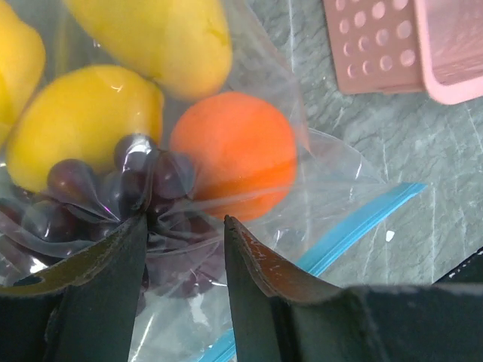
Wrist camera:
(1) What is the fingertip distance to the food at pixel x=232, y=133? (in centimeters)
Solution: 5.1 cm
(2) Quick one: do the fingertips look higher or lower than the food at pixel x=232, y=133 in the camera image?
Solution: lower
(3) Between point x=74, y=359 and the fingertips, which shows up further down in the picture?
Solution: point x=74, y=359
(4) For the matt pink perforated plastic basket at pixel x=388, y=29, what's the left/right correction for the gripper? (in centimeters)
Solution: right: 11.1 cm
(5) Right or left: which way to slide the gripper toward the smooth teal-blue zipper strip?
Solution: right
